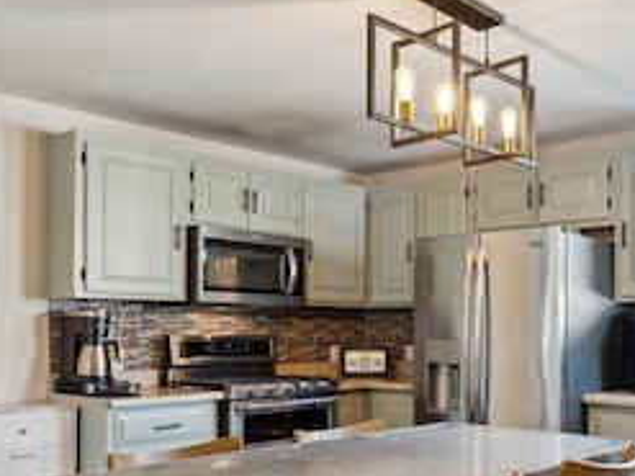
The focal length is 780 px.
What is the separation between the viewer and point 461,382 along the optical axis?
398 centimetres

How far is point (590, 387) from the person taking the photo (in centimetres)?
369

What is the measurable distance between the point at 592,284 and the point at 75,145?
8.63 feet

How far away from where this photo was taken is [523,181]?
4386 millimetres

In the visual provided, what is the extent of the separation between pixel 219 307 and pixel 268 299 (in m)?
0.35

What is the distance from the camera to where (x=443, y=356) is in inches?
162

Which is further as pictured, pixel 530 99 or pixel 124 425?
pixel 124 425

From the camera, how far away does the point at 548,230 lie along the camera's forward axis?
12.4ft

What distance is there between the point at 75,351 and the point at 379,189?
2.15 m

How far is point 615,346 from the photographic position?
396 cm

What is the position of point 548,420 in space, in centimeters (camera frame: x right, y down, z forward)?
(112, 88, 357)

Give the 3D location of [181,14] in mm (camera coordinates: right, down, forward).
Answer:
(-469, -790, 3093)

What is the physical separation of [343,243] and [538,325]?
1687 mm

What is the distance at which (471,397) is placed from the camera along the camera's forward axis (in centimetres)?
391

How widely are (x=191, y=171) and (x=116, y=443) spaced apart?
153cm

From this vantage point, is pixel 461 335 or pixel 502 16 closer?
pixel 502 16

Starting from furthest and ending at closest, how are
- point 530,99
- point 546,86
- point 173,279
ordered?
point 173,279 → point 546,86 → point 530,99

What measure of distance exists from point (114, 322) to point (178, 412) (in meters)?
0.76

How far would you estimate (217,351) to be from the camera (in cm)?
465

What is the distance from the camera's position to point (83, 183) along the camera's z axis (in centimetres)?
405

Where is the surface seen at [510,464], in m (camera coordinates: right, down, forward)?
(0.51, 0.59, 1.94)

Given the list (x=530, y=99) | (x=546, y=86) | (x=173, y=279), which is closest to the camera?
(x=530, y=99)

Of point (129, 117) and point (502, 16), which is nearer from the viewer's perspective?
point (502, 16)
